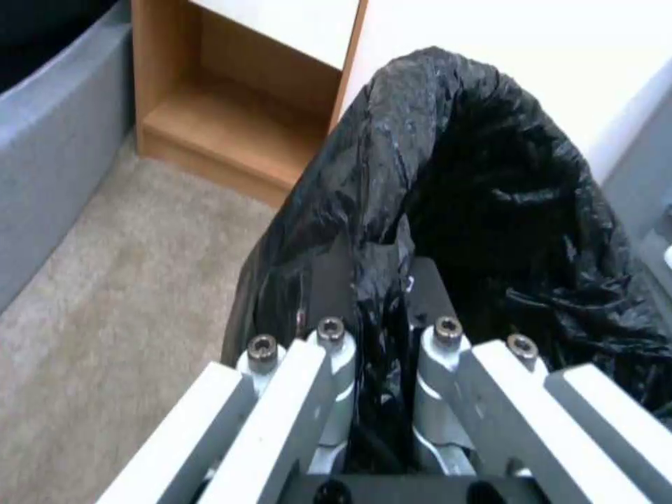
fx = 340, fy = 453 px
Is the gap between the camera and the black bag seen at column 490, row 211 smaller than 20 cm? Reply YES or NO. NO
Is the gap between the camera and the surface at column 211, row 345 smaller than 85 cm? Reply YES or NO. YES
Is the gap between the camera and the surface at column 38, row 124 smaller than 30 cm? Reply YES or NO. NO
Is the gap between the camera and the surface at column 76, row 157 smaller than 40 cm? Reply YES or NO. NO
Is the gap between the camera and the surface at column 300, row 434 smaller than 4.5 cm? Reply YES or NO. NO
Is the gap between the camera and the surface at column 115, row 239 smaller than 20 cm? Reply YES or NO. NO
